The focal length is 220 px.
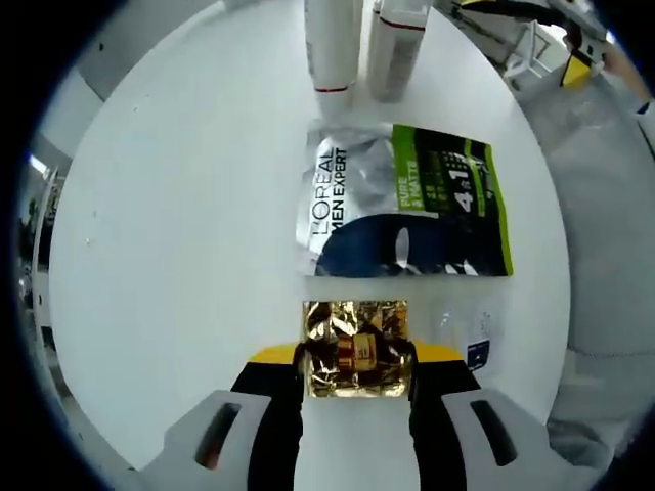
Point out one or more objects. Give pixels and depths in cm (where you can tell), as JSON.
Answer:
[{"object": "small clear sachet", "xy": [466, 333]}, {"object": "red band", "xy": [400, 26]}, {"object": "round white table", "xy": [184, 224], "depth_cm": 13.4}, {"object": "white tube", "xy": [333, 46]}, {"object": "small gold foil sachet", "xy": [355, 345], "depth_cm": 12.2}]

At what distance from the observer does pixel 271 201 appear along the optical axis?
0.139 metres

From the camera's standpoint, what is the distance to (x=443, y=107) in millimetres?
160

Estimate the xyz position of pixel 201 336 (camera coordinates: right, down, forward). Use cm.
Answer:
(-10.6, 6.0, 12.1)

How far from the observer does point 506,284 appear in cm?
13.3

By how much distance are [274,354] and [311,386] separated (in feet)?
0.165

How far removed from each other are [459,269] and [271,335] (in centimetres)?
12.9

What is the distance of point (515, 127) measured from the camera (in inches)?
6.41

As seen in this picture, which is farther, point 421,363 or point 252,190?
point 252,190

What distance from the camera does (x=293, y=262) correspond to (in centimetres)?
13.2

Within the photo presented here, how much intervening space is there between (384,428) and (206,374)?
0.135 meters

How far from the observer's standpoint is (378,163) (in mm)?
142

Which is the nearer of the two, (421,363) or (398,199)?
(421,363)

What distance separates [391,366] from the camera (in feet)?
0.367

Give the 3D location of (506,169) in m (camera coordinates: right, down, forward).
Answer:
(0.145, -0.077, 0.150)

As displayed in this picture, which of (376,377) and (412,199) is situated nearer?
(376,377)

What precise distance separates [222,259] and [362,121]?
0.149 meters

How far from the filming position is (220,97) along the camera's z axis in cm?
15.8
